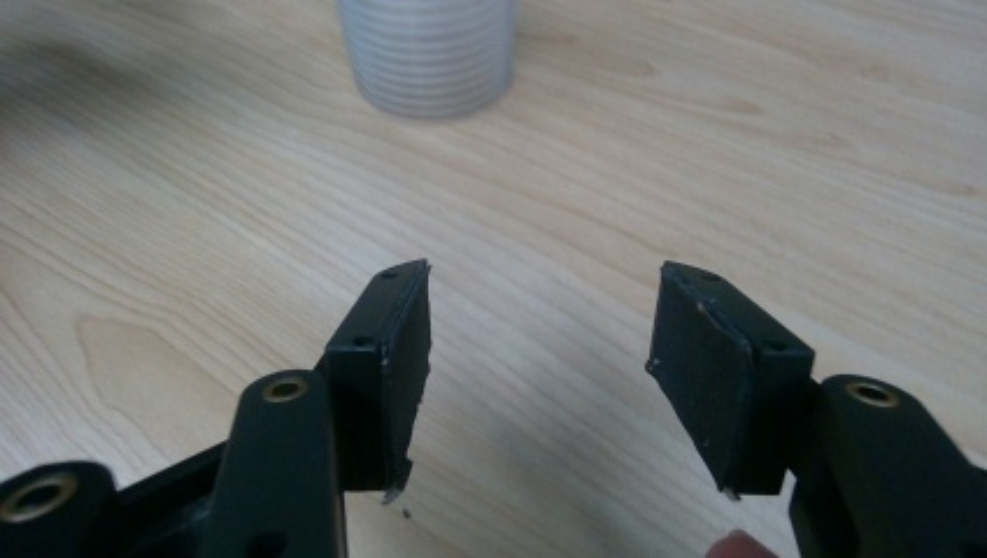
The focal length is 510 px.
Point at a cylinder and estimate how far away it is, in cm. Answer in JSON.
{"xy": [429, 56], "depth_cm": 18.7}
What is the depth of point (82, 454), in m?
0.135
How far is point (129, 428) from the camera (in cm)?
13.9
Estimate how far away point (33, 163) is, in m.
0.192
